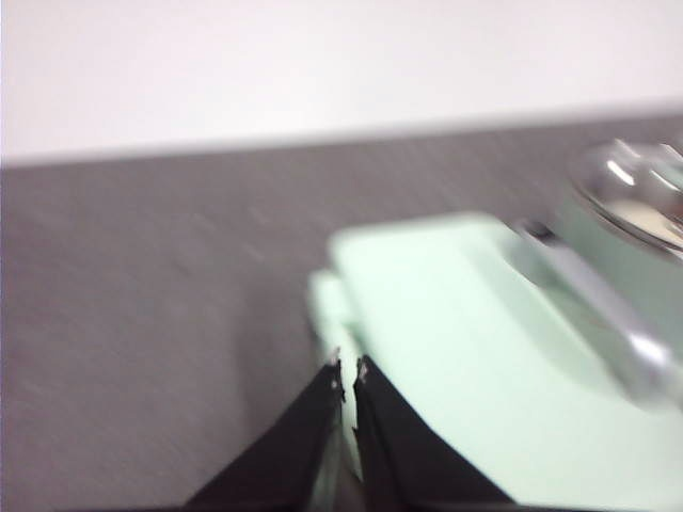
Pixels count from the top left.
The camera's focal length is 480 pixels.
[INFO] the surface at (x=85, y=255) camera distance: 51.3 cm
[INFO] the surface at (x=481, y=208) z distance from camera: 61.3 cm
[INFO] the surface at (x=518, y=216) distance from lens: 60.1 cm
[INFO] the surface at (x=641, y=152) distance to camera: 40.8 cm
